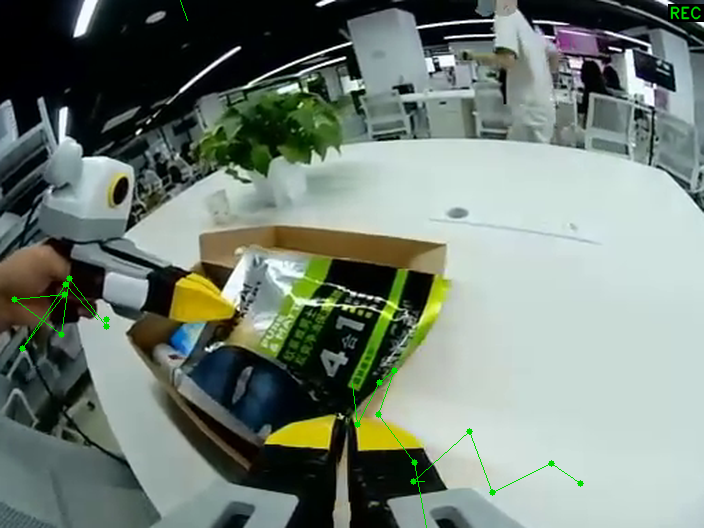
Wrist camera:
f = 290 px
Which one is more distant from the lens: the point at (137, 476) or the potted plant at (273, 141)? The potted plant at (273, 141) sits farther back.
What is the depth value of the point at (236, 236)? 43.0 centimeters, roughly.
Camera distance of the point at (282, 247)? The depth is 48.6 centimeters.
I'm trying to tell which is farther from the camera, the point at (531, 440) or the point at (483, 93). Looks like the point at (483, 93).
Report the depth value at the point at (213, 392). Its depth is about 15.2 centimeters.
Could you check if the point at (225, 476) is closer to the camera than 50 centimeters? Yes.
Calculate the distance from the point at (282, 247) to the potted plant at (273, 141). It comes to 28.4 centimeters.
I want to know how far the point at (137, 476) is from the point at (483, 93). ~339.4 centimeters
